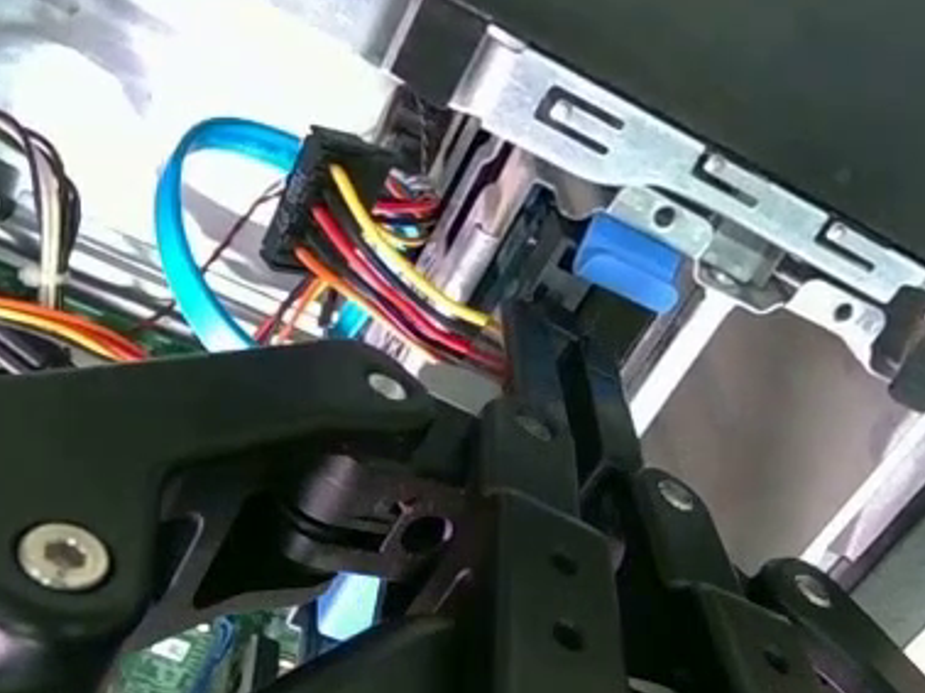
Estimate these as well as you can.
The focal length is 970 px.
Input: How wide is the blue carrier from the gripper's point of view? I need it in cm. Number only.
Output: 1.0
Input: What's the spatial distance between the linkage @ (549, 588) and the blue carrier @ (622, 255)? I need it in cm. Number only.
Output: 7.6
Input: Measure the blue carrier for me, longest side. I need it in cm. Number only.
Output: 1.8
